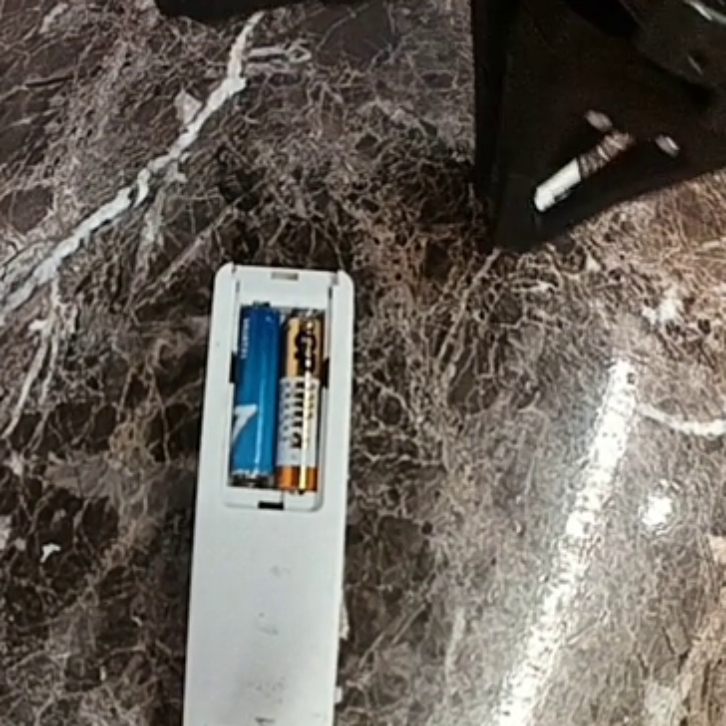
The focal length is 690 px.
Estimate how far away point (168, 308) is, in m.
0.188
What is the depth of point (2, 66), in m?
0.203
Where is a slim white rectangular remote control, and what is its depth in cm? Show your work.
Pixel: (264, 643)
Edge pixels: (194, 560), (341, 569)
Size in the image = √((341 - 194)² + (569 - 560)²) = 147 px
Real size ≈ 3.4 cm
Distance = focal length × real size / size in the image = 690 × 3.4 / 147 = 16.0 cm
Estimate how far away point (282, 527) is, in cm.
15.7
